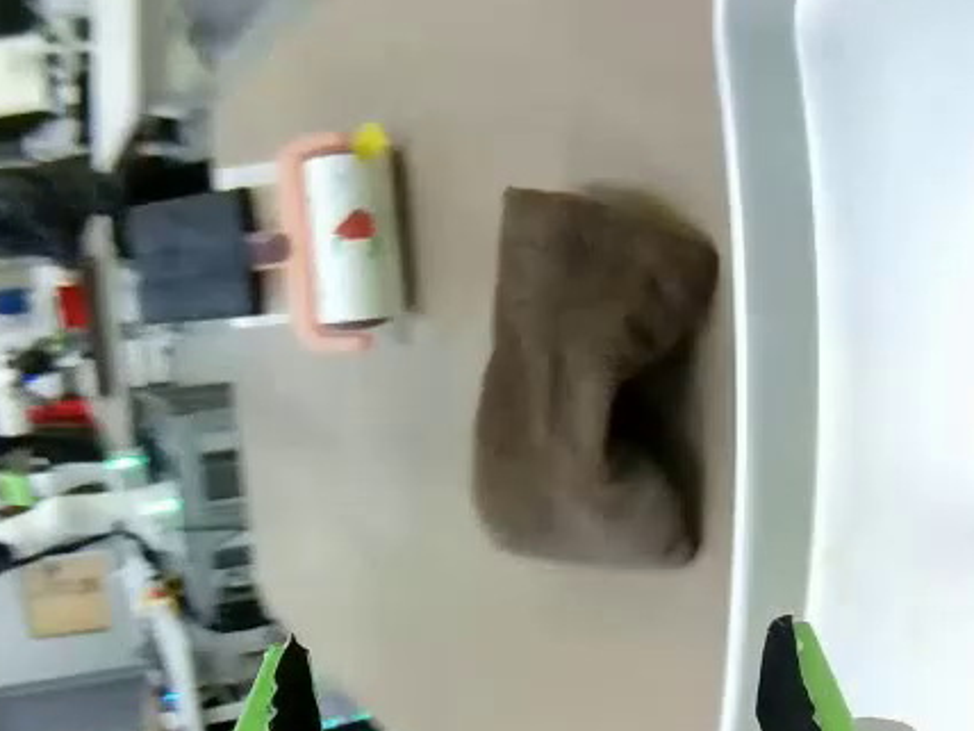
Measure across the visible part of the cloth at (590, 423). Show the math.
Real span ≈ 16.3 cm
Edge pixels: (581, 562), (607, 190)
Span in the image = √((607 - 581)² + (562 - 190)²) = 373 px
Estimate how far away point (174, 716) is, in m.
2.415
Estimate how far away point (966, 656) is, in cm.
19.9
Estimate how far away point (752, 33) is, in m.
0.229
